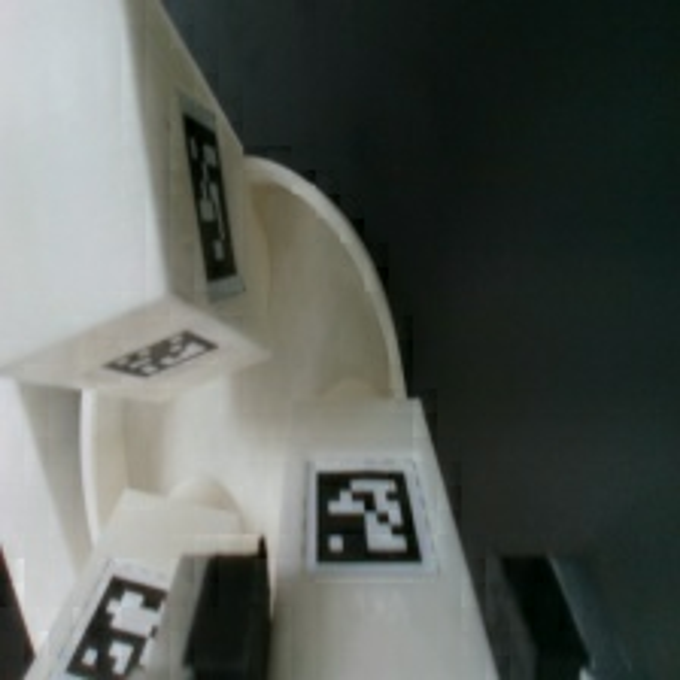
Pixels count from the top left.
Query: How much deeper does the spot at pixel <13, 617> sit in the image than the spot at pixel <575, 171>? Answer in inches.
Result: 1.0
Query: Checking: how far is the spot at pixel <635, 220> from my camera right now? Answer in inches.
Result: 6.3
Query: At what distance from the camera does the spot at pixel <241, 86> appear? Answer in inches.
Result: 6.5
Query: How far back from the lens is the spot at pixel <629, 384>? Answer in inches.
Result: 6.5
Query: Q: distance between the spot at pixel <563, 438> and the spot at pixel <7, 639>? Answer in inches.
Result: 8.4
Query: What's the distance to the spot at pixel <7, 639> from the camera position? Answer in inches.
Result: 7.4
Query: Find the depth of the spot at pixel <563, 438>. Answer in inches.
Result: 6.6
